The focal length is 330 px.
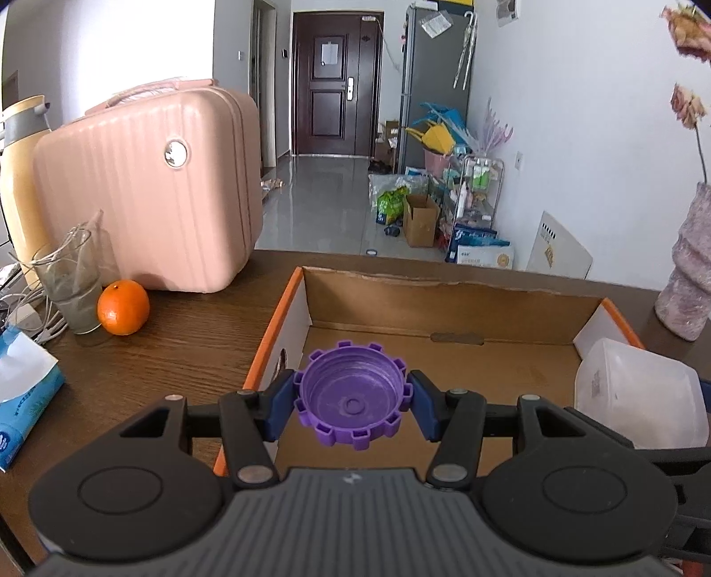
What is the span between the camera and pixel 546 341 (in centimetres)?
33.1

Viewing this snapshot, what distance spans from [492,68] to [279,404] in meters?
2.510

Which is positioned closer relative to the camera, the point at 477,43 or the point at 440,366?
the point at 440,366

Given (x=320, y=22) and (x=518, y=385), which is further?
(x=320, y=22)

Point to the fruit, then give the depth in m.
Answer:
[123,307], 0.291 m

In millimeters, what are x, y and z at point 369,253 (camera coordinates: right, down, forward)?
(100, -276, 2135)

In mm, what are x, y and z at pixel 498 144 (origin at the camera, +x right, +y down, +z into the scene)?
(893, -938, 1760)

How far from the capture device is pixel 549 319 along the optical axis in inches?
12.39

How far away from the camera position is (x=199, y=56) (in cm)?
181.4

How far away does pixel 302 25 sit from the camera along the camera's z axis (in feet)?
10.739

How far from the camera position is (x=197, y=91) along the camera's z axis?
248mm

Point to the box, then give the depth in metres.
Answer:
(445, 311), 0.321 metres

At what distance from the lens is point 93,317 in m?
0.308

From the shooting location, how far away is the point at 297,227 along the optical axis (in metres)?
2.456

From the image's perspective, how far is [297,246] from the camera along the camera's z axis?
2.210 m

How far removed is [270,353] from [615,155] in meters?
1.149

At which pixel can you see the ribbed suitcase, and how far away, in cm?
(147,195), 28.8 cm

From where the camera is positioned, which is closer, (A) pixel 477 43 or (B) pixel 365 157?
(A) pixel 477 43

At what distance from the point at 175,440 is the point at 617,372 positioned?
0.189 meters

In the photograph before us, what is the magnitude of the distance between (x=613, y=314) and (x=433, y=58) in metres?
2.762

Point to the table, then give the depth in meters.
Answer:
(178, 346), 0.307 meters

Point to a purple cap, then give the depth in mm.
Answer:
(353,404), 141 mm
